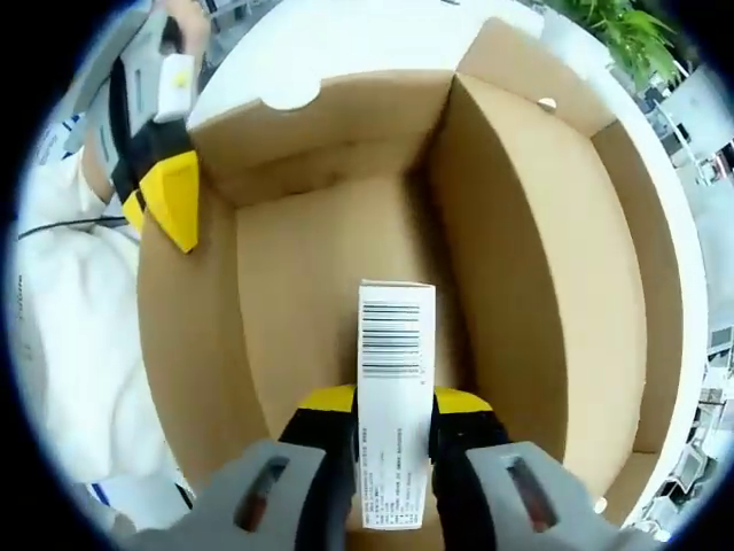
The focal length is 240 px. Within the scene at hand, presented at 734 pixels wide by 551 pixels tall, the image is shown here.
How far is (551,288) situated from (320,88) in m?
0.118

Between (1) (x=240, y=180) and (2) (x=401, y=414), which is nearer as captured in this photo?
(2) (x=401, y=414)

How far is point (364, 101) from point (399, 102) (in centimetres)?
1.7

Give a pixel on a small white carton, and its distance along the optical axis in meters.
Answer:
(396,380), 0.081 meters

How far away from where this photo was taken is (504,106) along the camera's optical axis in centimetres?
8.1

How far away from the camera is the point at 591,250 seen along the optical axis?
0.077 m

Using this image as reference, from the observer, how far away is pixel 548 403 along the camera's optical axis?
0.068 m

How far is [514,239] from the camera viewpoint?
0.081 metres

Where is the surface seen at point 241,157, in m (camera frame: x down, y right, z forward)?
(-0.067, -0.079, 0.102)

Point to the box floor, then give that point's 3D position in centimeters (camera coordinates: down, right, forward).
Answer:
[310,264], at (-1.0, -4.9, 15.0)

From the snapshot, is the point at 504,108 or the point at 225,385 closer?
the point at 504,108

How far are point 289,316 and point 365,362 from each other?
8.3 centimetres

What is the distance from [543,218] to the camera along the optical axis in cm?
6.8

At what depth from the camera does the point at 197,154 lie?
3.32 inches

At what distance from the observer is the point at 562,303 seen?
6.3 cm

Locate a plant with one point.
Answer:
[625,35]

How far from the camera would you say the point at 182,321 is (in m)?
0.084

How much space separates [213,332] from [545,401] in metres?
0.164

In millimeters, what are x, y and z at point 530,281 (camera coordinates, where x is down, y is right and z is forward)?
(1, 52, 76)
